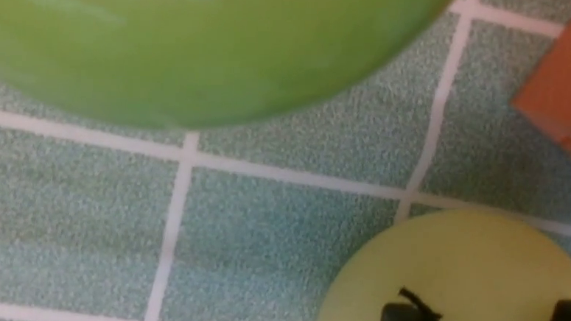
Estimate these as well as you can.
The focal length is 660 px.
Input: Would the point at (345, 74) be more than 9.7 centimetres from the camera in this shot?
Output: no
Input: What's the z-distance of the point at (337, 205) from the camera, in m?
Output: 0.141 metres
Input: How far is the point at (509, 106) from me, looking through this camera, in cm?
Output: 14.4 centimetres
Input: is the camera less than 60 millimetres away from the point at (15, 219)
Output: no
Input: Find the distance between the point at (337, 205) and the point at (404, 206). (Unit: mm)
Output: 15 millimetres
